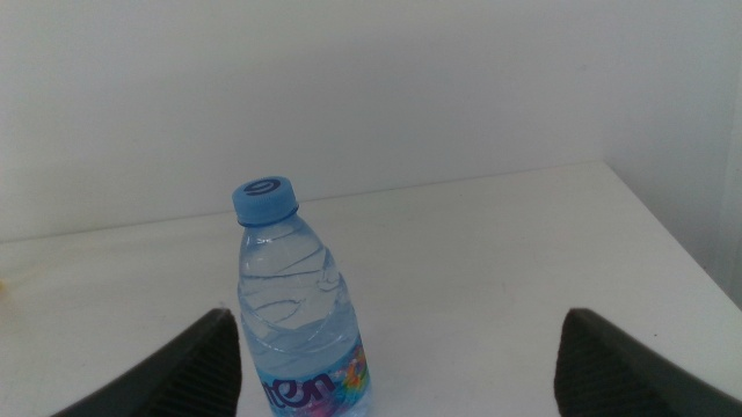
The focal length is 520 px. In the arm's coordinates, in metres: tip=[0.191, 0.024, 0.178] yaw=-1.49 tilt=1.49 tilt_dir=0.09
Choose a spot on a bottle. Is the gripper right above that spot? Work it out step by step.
Bottle: at (299, 324)
Going straight down, the gripper lands: below the picture
Error right in the picture ≈ -0.057 m
Error up in the picture ≈ 0.134 m
Picture right, in the arm's axes = (cos(yaw), sin(yaw)) = (cos(-1.49), sin(-1.49)) = (0.081, -0.997)
Picture up, in the arm's axes = (-sin(yaw), cos(yaw)) = (0.997, 0.081)
Move = error right × picture right + error up × picture up = -0.057 × (0.081, -0.997) + 0.134 × (0.997, 0.081) = (0.129, 0.068) m
Goal = tip + move = (0.191, 0.024) + (0.129, 0.068) = (0.320, 0.092) m
Length of the move = √(0.129² + 0.068²) = 0.146 m
Lined up (within 0.02 m)? 0.146 ≥ 0.02, so no
